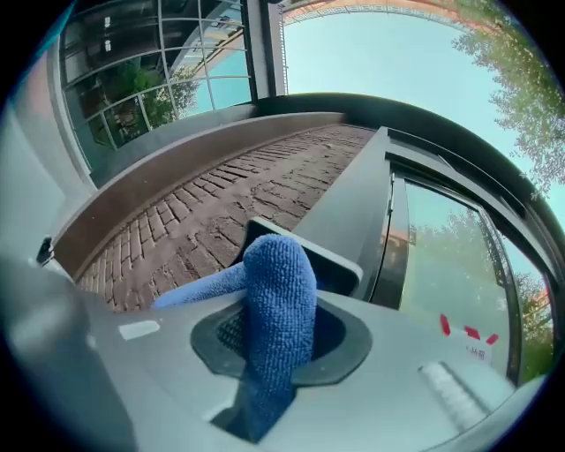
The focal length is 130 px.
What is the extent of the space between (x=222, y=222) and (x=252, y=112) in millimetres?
4897

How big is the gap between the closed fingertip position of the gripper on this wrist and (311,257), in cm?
3.9

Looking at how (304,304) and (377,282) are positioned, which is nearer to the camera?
(304,304)

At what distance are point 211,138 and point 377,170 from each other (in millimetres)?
974

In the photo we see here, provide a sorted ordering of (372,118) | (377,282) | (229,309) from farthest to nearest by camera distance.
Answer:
(372,118) → (377,282) → (229,309)

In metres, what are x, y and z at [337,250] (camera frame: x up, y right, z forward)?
(-0.044, 0.086, 0.204)

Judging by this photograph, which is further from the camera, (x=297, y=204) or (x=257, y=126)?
(x=257, y=126)

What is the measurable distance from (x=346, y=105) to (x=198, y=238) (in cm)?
378.4

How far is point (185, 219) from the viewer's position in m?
0.46

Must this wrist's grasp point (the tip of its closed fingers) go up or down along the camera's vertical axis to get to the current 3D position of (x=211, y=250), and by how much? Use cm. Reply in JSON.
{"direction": "down", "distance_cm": 2.9}

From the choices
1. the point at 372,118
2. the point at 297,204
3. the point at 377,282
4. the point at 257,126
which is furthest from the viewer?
the point at 372,118

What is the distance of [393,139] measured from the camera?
5.290 feet

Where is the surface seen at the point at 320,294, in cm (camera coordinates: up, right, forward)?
(-5.0, 2.5, 8.4)

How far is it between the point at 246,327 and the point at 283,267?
53 mm

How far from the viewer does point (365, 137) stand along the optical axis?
54.35 inches

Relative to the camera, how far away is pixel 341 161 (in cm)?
78.6

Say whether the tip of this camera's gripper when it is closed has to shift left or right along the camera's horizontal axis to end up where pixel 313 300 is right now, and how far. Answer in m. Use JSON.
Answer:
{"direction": "right", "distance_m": 0.025}

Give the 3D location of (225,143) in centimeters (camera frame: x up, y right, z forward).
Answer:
(57.4, -42.5, 83.7)

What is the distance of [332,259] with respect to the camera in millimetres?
107

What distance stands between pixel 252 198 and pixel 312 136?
1211 millimetres

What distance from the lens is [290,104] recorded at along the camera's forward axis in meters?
3.05

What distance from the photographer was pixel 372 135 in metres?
1.53

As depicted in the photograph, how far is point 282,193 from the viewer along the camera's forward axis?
538 millimetres

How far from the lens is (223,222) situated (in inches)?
17.35

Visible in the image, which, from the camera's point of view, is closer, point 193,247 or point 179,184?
point 193,247

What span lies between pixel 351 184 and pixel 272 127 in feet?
3.76

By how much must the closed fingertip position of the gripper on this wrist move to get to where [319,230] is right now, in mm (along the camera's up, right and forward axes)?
(38, 70, 130)
